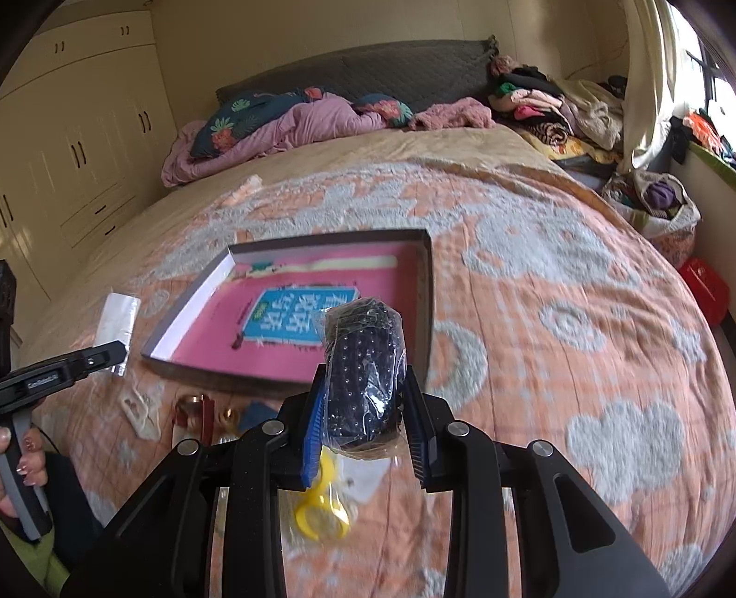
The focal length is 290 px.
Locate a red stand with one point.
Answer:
(195, 412)

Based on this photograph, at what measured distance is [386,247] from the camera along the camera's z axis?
0.372 m

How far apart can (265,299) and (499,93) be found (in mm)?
1802

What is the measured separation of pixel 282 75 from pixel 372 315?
234.5cm

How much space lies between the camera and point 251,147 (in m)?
1.312

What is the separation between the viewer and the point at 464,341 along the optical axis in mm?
247

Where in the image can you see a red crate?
(705, 289)

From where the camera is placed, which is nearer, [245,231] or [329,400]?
[329,400]

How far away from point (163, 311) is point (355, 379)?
41.0cm

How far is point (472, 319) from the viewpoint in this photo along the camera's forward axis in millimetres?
265

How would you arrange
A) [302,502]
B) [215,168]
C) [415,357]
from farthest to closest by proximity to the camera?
[215,168], [415,357], [302,502]

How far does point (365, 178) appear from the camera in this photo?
656 millimetres

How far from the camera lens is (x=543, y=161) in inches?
26.34

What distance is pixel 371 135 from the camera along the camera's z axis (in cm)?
124.4

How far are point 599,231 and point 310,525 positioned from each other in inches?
21.10

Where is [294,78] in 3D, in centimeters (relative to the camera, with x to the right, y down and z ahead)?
(-54.2, -164.1, 160.4)

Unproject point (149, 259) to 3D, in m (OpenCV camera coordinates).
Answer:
(-0.550, -0.101, 0.561)

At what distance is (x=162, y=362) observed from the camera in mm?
235
